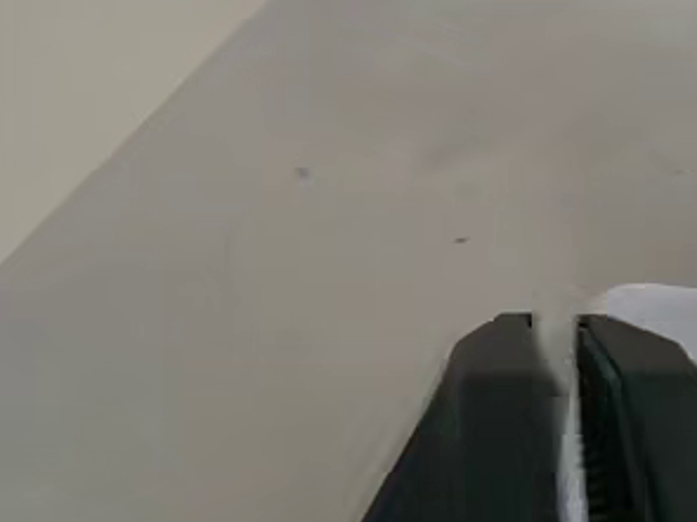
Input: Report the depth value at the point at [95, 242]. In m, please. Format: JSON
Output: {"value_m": 0.365}
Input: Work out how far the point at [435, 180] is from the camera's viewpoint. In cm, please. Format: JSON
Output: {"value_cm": 36.6}
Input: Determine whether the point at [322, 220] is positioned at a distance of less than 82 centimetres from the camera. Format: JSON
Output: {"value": true}
